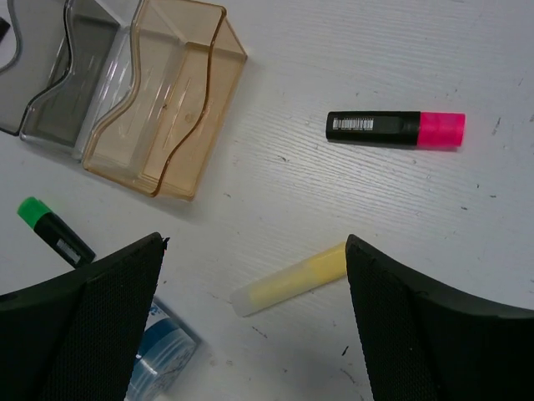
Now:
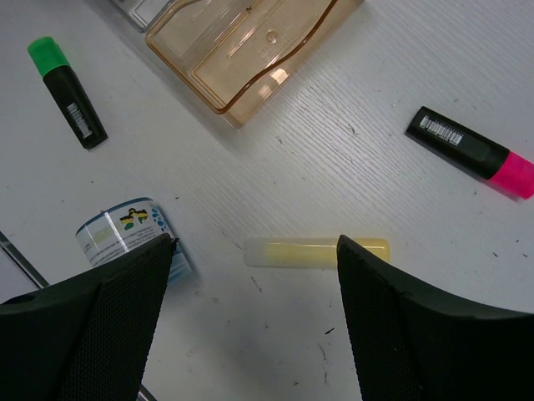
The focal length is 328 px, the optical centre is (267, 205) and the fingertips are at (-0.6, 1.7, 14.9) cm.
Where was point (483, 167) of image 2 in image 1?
[406, 136]
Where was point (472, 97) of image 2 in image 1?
[369, 84]
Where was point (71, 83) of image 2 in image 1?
[55, 224]
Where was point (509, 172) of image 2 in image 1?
[430, 129]
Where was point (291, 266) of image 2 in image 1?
[281, 301]
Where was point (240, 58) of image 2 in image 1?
[170, 145]
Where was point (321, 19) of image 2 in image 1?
[207, 89]
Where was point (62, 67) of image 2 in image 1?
[46, 214]
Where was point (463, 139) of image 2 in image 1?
[375, 122]
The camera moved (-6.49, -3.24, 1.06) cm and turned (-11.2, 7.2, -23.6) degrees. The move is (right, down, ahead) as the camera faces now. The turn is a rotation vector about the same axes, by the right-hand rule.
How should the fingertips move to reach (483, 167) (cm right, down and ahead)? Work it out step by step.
Match in image 1: (406, 136)
Lens distortion: small
Corrected for the turn = (406, 136) rotated by (11.2, -7.2, 23.6) degrees = (394, 127)
Shift in x = 394 - 483 = -89 px
Pixels from centre = 394 - 267 = 127 px
Depth = (focal length * move right - pixels from centre * move ahead) / shift = (328 * (-6.49) - 127 * 1.06) / (-89) = (-2128.72 - 134.62) / (-89) = -2263.34 / (-89) = 25.4 cm
Right of the camera ≈ 17.0 cm
Down from the camera ≈ -3.0 cm
From the fingertips = (right, down, depth) - fingertips = (17.0, -3.0, 25.4) - (-0.6, 1.7, 14.9) = (17.6, -4.7, 10.5) cm
Would closing now pinch that exact spot? no
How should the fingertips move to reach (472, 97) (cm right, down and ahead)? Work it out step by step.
Match in image 1: (369, 84)
Lens distortion: small
Corrected for the turn = (369, 84) rotated by (11.2, -7.2, 23.6) degrees = (387, 60)
Shift in x = 387 - 472 = -85 px
Pixels from centre = 387 - 267 = 120 px
Depth = (focal length * move right - pixels from centre * move ahead) / shift = (328 * (-6.49) - 120 * 1.06) / (-85) = (-2128.72 - 127.2) / (-85) = -2255.92 / (-85) = 26.5 cm
Right of the camera ≈ 16.8 cm
Down from the camera ≈ -8.9 cm
From the fingertips = (right, down, depth) - fingertips = (16.8, -8.9, 26.5) - (-0.6, 1.7, 14.9) = (17.4, -10.6, 11.6) cm
Would closing now pinch that exact spot? no
